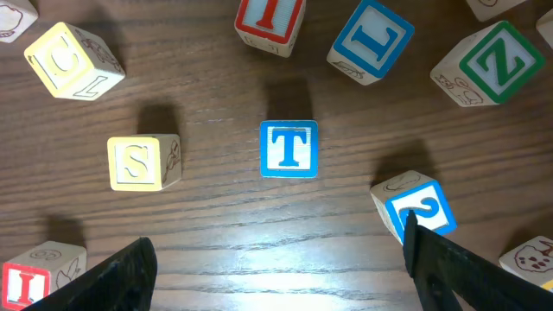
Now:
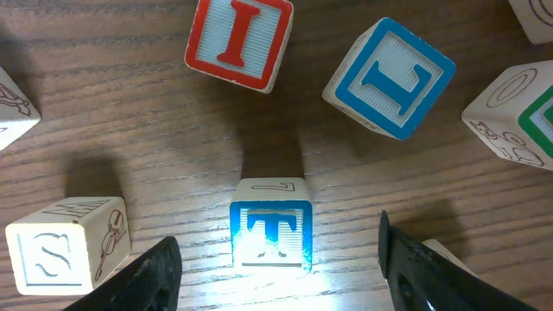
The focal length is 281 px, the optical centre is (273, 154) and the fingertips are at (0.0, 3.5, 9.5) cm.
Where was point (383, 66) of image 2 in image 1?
[365, 28]
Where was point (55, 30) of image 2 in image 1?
[141, 14]
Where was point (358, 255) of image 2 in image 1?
[353, 182]
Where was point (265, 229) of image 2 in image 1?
[285, 143]
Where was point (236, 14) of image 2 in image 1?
out of view
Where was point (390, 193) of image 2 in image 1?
[378, 134]
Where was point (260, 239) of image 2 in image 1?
[281, 150]
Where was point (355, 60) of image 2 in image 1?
[346, 25]
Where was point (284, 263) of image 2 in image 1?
[297, 169]
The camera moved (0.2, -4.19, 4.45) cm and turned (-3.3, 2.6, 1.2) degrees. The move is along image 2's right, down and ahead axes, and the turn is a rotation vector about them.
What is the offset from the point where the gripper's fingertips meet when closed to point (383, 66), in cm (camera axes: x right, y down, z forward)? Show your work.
Same point in image 1: (365, 28)
Lens distortion: small
Without the rotation = (365, 28) rotated by (3.3, -2.6, -1.2) degrees = (351, 8)
Shift in y = 8 - 66 = -58 px
Pixels from centre = 8 - 154 = -146 px
Depth = (focal length * move down - pixels from centre * move ahead) / shift = (281 * (-4.19) - (-146) * 4.45) / (-58) = (-1177.39 - (-649.7)) / (-58) = -527.69 / (-58) = 9.1 cm
Right of the camera = (x - centre x) * depth / focal length = (383 - 273) * 9.1 / 281 = 3.6 cm
Down from the camera = (y - centre y) * depth / focal length = (66 - 154) * 9.1 / 281 = -2.8 cm
From the fingertips = (right, down, depth) - fingertips = (3.6, -2.8, 9.1) - (0.0, 3.5, 9.5) = (3.6, -6.3, -0.4) cm
Is that point where the fingertips would close? no
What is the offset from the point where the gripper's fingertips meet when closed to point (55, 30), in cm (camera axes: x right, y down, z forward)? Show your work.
Same point in image 1: (141, 14)
Lens distortion: small
Without the rotation = (141, 14) rotated by (3.3, -2.6, -1.2) degrees = (117, -7)
Shift in x = 117 - 55 = 62 px
Pixels from centre = 117 - 273 = -156 px
Depth = (focal length * move right - pixels from centre * move ahead) / shift = (281 * 0.2 - (-156) * 4.45) / 62 = (56.2 - (-694.2)) / 62 = 750.4 / 62 = 12.1 cm
Right of the camera = (x - centre x) * depth / focal length = (55 - 273) * 12.1 / 281 = -9.4 cm
Down from the camera = (y - centre y) * depth / focal length = (30 - 154) * 12.1 / 281 = -5.3 cm
From the fingertips = (right, down, depth) - fingertips = (-9.4, -5.3, 12.1) - (0.0, 3.5, 9.5) = (-9.4, -8.8, 2.6) cm
Is that point where the fingertips would close? no
